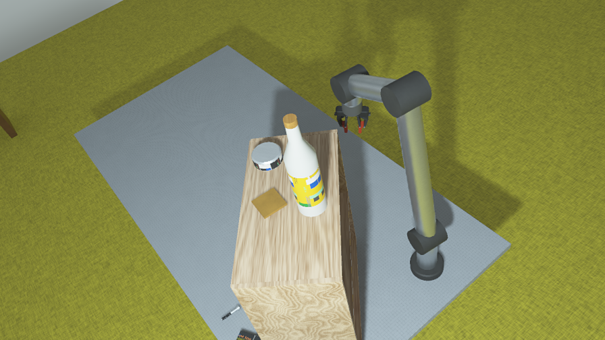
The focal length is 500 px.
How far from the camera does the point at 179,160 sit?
7.593 ft

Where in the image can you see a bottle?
(303, 171)

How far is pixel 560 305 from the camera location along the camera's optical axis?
2.351 metres

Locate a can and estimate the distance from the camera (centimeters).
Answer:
[267,156], 137.0 centimeters

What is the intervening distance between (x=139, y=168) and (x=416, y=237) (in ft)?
4.514

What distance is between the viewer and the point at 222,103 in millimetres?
2536

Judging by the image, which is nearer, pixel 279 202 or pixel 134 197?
pixel 279 202

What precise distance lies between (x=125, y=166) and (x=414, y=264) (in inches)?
55.93

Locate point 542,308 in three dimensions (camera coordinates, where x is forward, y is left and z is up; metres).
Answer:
(2.357, -1.132, -0.654)

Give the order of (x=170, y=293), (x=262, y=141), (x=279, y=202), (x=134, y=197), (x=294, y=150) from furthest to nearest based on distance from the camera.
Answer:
1. (x=170, y=293)
2. (x=134, y=197)
3. (x=262, y=141)
4. (x=279, y=202)
5. (x=294, y=150)

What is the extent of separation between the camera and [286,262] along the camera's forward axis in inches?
46.28

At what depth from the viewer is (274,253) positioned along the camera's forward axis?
1198 millimetres

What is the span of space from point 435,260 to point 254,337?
0.648 m

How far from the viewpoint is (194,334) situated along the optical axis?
8.493 ft

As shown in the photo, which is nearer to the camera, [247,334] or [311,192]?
[311,192]

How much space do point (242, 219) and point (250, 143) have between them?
27.6 cm

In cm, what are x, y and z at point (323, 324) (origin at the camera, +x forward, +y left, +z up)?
(128.8, -5.5, -39.9)

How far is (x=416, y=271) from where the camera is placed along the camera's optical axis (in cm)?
168.9

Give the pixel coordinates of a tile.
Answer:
[269, 203]

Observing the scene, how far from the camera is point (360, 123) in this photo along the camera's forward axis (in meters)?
1.671
